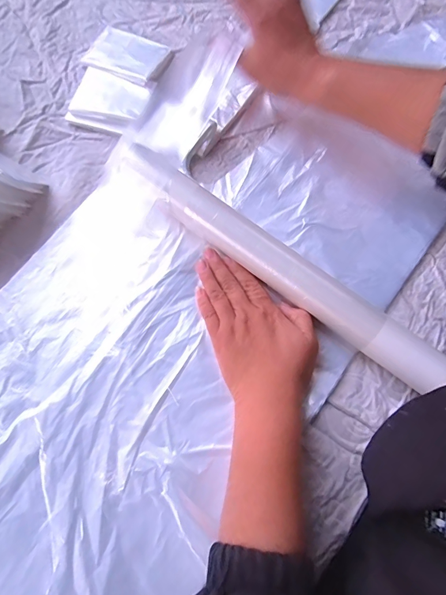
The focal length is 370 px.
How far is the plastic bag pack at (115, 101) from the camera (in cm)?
41.1
